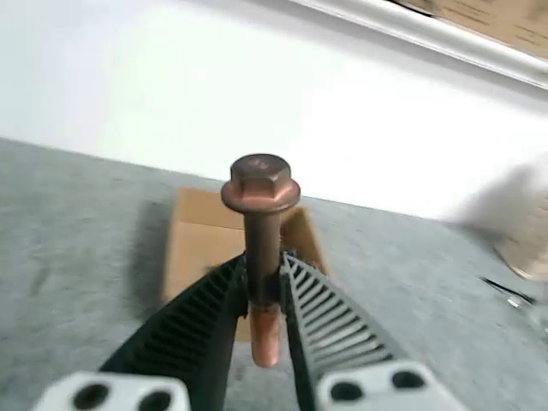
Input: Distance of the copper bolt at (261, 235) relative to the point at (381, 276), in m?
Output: 0.403 m
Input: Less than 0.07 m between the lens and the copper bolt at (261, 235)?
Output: no
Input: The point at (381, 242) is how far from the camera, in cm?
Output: 54.5 cm
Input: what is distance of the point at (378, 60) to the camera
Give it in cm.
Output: 46.5 cm
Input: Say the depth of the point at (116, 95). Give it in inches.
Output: 17.6 in
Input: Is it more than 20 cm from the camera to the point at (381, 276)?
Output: yes
